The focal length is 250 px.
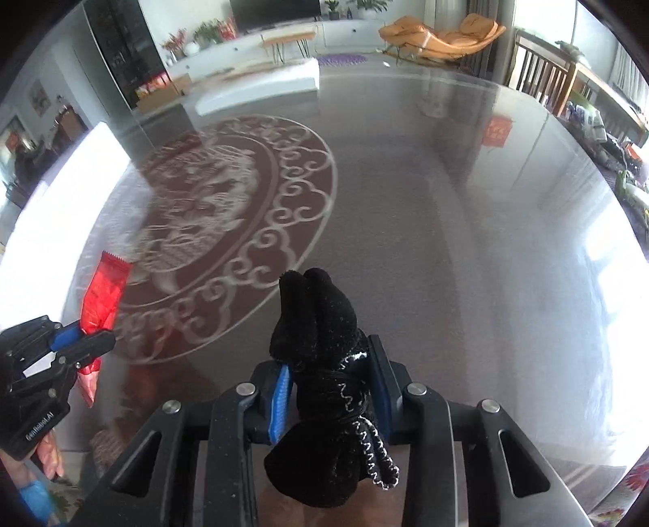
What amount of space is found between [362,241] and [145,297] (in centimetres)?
18.3

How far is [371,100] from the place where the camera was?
26.3 centimetres

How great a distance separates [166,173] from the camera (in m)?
0.247

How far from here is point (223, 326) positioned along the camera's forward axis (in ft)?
0.507

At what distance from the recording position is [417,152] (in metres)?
0.208

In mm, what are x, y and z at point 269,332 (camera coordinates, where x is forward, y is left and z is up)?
(150, 36, -34)

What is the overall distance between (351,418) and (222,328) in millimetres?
108

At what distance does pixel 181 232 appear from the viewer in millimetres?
196

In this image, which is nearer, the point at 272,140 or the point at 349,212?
the point at 349,212

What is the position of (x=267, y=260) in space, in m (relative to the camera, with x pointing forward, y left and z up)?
(0.172, 0.042, 0.012)

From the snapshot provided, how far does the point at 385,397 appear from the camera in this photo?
0.247 feet

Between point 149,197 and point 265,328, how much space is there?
0.228 metres

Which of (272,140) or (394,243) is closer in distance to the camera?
(394,243)

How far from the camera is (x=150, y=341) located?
0.155 meters

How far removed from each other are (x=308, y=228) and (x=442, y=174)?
0.425 ft

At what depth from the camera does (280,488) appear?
0.065m

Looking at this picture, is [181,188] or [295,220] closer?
[295,220]

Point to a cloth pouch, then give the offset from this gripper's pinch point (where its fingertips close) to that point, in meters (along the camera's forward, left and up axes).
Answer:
[321,324], offset (-0.028, 0.004, 0.017)
